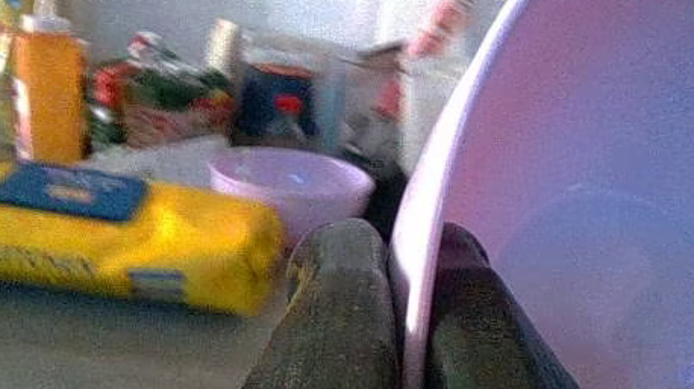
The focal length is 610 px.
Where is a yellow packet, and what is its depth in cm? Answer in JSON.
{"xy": [197, 248], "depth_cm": 35.8}
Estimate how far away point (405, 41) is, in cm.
64.6
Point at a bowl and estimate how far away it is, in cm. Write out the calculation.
Pixel: (306, 173)
Edge pixels: (210, 179), (361, 213)
Size in the image = sqrt((361 - 210)^2 + (213 - 179)^2) = 155 px
Real size ≈ 12.5 cm
Distance from the camera = focal length * real size / size in the image = 610 * 12.5 / 155 = 49.2 cm
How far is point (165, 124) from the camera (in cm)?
53.7
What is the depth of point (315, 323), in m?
0.066
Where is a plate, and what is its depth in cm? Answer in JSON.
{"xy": [652, 301], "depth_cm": 14.0}
